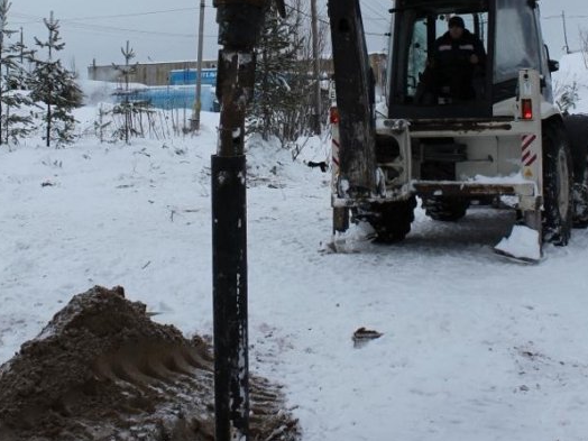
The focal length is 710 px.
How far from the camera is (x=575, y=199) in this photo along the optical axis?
8089mm

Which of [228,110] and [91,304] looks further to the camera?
[91,304]

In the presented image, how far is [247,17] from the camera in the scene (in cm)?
236

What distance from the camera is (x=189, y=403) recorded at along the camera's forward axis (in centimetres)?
329

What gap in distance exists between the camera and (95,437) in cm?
292

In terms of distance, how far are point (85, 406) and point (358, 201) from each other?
4050 mm

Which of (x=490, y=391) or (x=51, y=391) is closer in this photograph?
(x=51, y=391)

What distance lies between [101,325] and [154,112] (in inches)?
604

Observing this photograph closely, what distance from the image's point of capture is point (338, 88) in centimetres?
635

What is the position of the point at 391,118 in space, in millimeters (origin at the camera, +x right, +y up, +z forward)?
(999, 1051, 7343)

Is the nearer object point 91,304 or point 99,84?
point 91,304

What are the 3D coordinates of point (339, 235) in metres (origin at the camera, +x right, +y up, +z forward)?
(0.46, -0.15, 7.24)

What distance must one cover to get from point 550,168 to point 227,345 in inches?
213

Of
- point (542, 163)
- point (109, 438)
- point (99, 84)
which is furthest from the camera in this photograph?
point (99, 84)

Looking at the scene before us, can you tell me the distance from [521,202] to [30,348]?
4867mm

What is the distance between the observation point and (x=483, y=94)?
274 inches

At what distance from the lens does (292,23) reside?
18381 mm

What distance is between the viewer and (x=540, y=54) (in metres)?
7.73

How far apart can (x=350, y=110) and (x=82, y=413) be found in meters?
4.10

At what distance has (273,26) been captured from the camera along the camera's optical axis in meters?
14.9

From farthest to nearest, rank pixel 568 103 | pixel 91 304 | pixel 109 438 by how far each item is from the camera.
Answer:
pixel 568 103 > pixel 91 304 > pixel 109 438

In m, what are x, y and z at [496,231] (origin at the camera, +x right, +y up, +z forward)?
(2.42, -0.13, 8.51)

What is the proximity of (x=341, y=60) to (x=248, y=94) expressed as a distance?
3.95 metres
